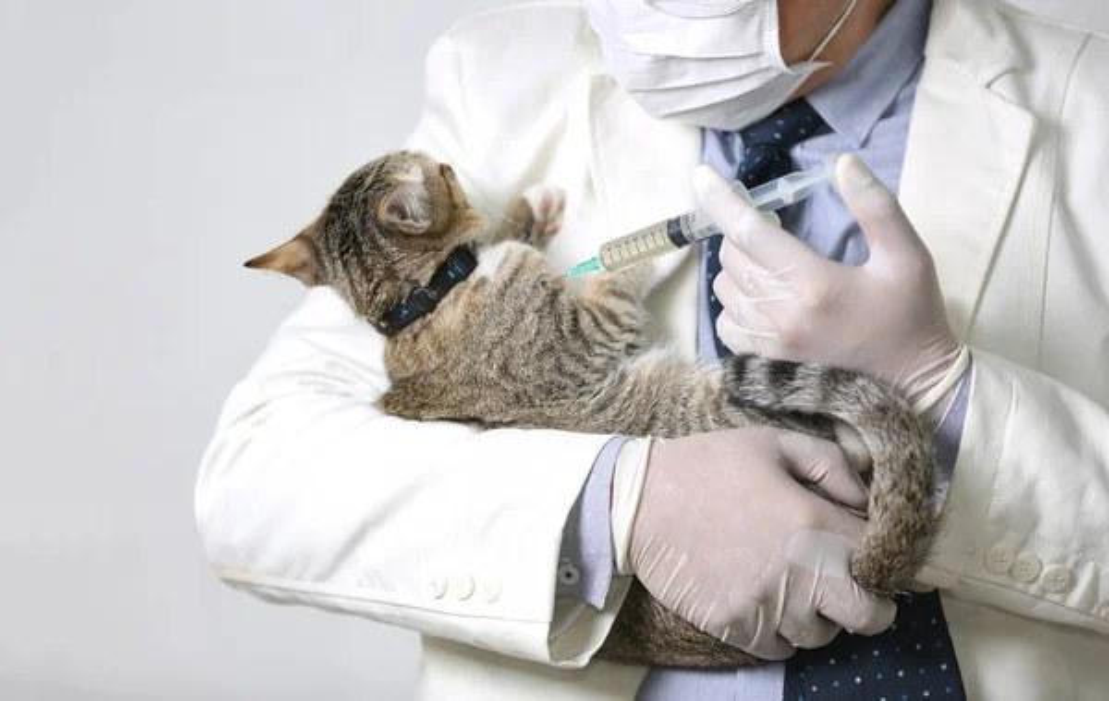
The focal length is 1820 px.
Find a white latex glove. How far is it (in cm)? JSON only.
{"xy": [755, 539], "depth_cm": 86.1}
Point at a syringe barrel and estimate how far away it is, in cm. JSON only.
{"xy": [642, 246], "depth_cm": 93.4}
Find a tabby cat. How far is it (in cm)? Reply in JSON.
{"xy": [584, 363], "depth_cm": 96.5}
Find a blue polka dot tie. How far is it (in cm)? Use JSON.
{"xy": [762, 171], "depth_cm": 97.7}
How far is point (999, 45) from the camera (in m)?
0.981
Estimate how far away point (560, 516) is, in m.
0.888
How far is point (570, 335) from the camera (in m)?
0.973
